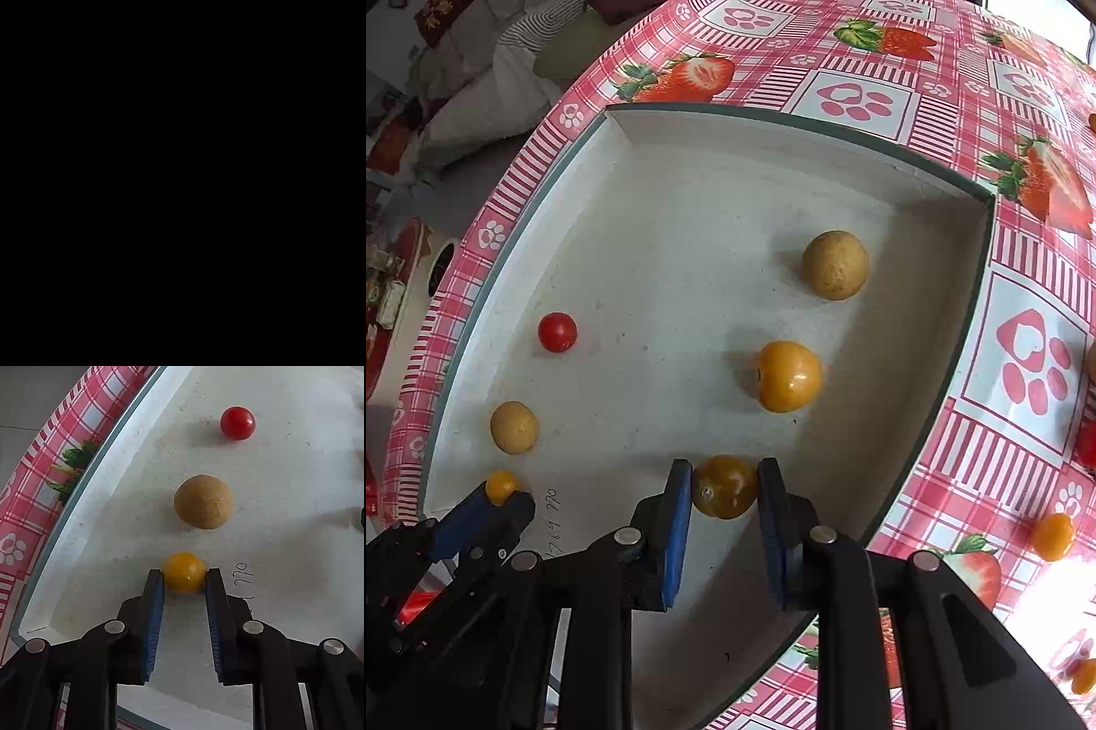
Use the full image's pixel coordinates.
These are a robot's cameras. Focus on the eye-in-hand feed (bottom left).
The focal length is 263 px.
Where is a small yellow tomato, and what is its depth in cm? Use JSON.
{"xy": [183, 572], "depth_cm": 11.6}
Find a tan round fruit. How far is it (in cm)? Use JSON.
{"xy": [203, 501], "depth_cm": 11.8}
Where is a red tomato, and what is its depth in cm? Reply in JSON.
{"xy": [237, 423], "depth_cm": 13.8}
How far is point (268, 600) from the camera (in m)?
0.12
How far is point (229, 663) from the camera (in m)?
0.06
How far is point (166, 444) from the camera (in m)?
0.16
